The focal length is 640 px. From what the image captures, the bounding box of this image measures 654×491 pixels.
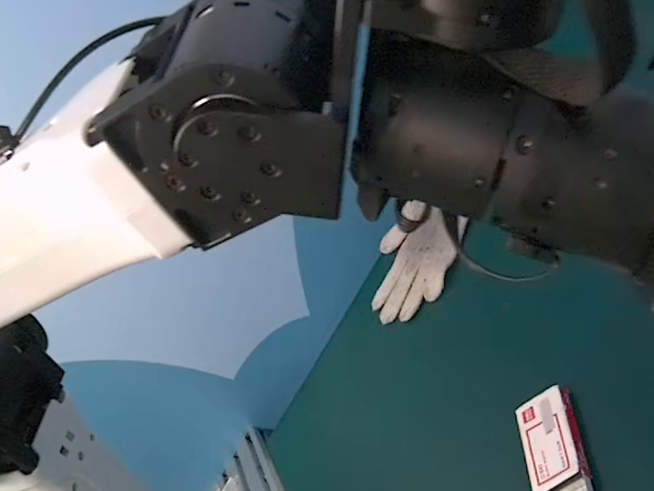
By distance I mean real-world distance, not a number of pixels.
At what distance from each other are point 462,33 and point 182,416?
72.5 centimetres

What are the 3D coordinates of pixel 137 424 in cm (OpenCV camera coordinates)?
(-24.2, 21.8, 81.8)

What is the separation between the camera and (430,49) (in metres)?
0.218

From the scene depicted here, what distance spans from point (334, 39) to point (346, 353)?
56.0 cm

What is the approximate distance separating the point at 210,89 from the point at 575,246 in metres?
0.132

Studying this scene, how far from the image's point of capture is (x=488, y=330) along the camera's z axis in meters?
0.563

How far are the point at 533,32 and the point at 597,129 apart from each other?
0.115 ft

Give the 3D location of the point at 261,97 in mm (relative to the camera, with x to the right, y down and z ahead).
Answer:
(-20, -43, 213)

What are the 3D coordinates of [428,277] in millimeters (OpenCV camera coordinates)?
(109, 33, 674)

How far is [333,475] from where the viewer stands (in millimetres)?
649

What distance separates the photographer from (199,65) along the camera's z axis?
0.693 ft

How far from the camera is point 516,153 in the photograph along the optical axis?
0.215 m

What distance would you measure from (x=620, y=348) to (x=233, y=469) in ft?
1.869

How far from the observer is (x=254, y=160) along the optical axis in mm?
228

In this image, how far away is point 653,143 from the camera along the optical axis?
200 millimetres

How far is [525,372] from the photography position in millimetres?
499

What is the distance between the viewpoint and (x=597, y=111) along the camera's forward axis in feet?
0.676
